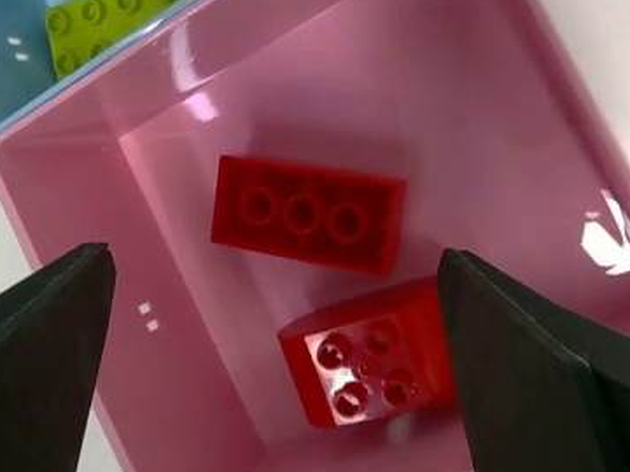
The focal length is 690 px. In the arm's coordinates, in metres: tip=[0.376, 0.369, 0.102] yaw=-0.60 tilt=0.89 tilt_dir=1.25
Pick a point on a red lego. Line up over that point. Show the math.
Red lego: at (307, 212)
Where the gripper would land: (353, 228)
Offset right in the image ≈ -0.016 m
Offset up in the image ≈ 0.005 m
Image right, in the arm's axes = (cos(yaw), sin(yaw)) = (cos(-0.60), sin(-0.60)) = (0.825, -0.565)
Image up, in the arm's axes = (-sin(yaw), cos(yaw)) = (0.565, 0.825)
Move = offset right × image right + offset up × image up = -0.016 × (0.825, -0.565) + 0.005 × (0.565, 0.825) = (-0.010, 0.013) m
Goal = tip + move = (0.376, 0.369) + (-0.010, 0.013) = (0.366, 0.382) m
Distance to move = √((-0.010)² + 0.013²) = 0.016 m
Lined up before moving (within 0.02 m)? 0.016 < 0.02, so yes
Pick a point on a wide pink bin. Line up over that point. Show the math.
Wide pink bin: at (384, 46)
Where the gripper would land: (353, 228)
Offset right in the image ≈ 0.007 m
Offset up in the image ≈ 0.063 m
Image right, in the arm's axes = (cos(yaw), sin(yaw)) = (cos(-0.60), sin(-0.60)) = (0.825, -0.565)
Image up, in the arm's axes = (-sin(yaw), cos(yaw)) = (0.565, 0.825)
Move = offset right × image right + offset up × image up = 0.007 × (0.825, -0.565) + 0.063 × (0.565, 0.825) = (0.041, 0.048) m
Goal = tip + move = (0.376, 0.369) + (0.041, 0.048) = (0.417, 0.417) m
Distance to move = √(0.041² + 0.048²) = 0.063 m
Lined up before moving (within 0.02 m)? 0.063 ≥ 0.02, so no
